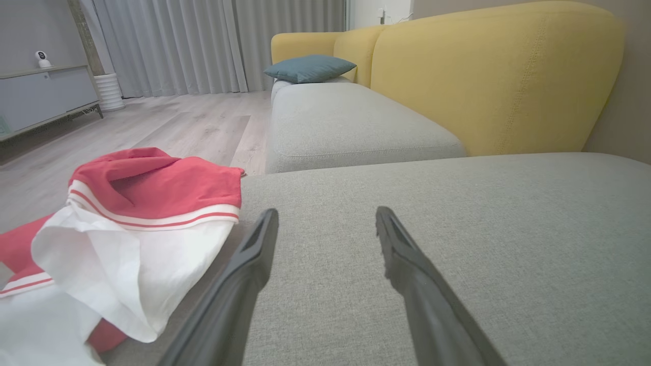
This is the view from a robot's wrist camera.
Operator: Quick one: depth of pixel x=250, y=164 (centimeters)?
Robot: ~137.3 cm
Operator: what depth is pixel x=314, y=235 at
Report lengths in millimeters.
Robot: ~293 mm
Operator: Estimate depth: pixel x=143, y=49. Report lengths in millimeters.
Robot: ~3061 mm
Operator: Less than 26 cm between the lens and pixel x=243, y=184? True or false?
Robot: False
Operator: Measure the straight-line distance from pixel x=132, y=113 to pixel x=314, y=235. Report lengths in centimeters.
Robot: ~311.3 cm
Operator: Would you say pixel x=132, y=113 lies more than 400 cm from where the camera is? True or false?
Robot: False
